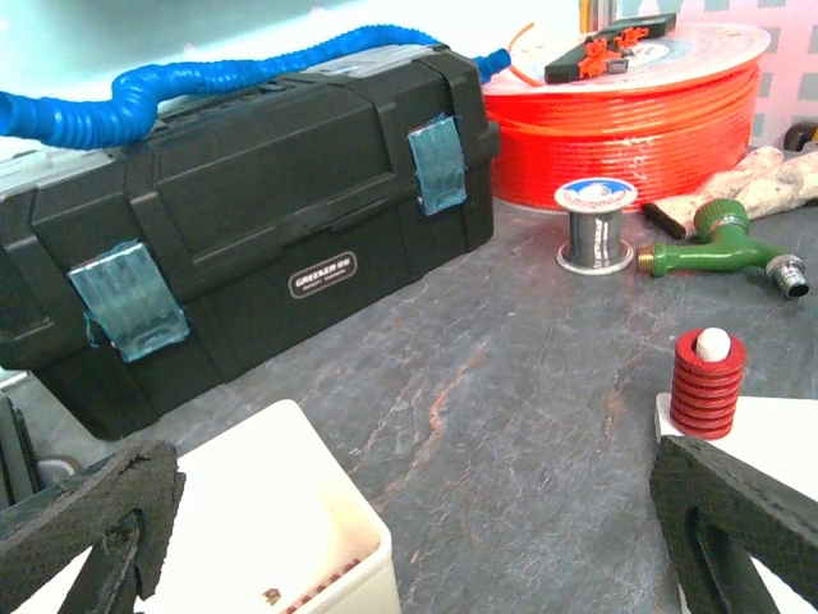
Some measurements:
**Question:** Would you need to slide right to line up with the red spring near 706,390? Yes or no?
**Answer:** yes

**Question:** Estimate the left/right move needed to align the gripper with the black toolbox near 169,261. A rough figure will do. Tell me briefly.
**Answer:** 7 inches left or so.

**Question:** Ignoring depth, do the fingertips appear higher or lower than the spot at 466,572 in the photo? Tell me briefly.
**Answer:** The fingertips are higher in the photo.

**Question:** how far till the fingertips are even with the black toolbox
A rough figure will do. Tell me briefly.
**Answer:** About 9 inches.

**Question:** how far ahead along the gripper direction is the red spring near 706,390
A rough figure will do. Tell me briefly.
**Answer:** 6 inches along the approach axis.

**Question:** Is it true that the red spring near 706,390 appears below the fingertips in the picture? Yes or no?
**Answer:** No.

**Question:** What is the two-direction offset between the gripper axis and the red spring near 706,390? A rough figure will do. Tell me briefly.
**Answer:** Move the gripper 6 inches right and 3 inches down.

